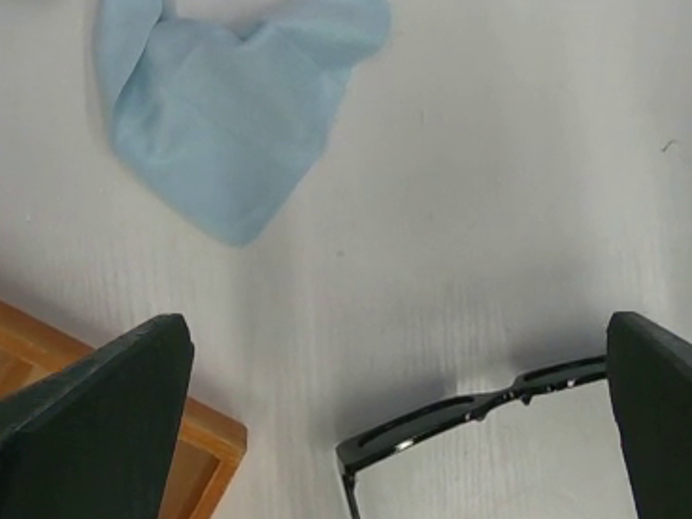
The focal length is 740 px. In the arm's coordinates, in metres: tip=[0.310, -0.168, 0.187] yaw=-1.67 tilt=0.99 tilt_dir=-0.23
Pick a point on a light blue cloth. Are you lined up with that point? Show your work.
Light blue cloth: at (219, 114)
Going straight down, the gripper lands at: (319, 320)
Gap right in the picture ≈ -0.043 m
Gap up in the picture ≈ 0.084 m
Picture right, in the arm's axes = (cos(yaw), sin(yaw)) = (cos(-1.67), sin(-1.67)) = (-0.099, -0.995)
Picture up, in the arm's axes = (-sin(yaw), cos(yaw)) = (0.995, -0.099)
Move = gap right * picture right + gap up * picture up = -0.043 * (-0.099, -0.995) + 0.084 * (0.995, -0.099) = (0.088, 0.034) m
Goal = tip + move = (0.310, -0.168) + (0.088, 0.034) = (0.398, -0.134) m
Length of the move = sqrt(0.088^2 + 0.034^2) = 0.094 m
Lined up (within 0.02 m)? 0.094 >= 0.02, so no
